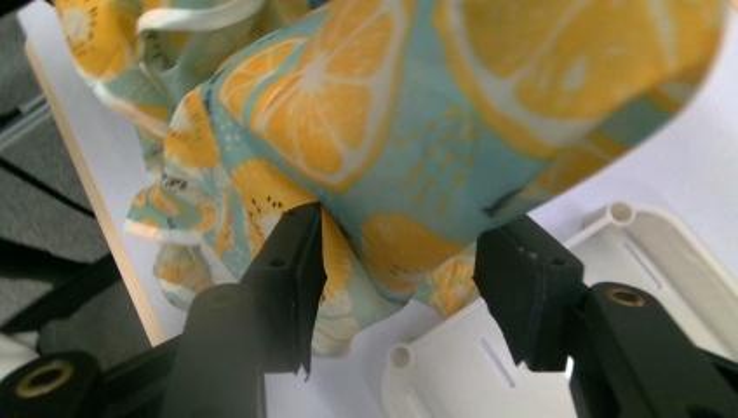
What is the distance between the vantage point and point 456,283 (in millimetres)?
251

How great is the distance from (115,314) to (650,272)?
490 mm

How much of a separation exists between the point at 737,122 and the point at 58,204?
1.41m

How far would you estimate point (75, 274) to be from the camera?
1.673ft

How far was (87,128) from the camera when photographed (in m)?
0.34

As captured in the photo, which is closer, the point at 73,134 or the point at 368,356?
the point at 368,356

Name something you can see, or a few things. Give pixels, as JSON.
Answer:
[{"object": "cloth", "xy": [418, 131]}]

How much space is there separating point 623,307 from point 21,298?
4.791 feet

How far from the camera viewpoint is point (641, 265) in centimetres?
25.4

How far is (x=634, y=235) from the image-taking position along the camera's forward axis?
10.03 inches

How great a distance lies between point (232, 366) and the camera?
2.10 inches

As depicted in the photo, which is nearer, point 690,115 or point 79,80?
point 690,115

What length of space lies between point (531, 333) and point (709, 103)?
0.31 m

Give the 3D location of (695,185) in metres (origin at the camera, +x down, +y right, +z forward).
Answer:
(-0.016, 0.230, 0.263)

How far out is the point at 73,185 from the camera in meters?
1.10

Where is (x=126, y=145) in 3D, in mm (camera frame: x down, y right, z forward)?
(-55, -210, 327)

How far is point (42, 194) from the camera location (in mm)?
1095

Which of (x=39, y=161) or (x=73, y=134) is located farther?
(x=39, y=161)
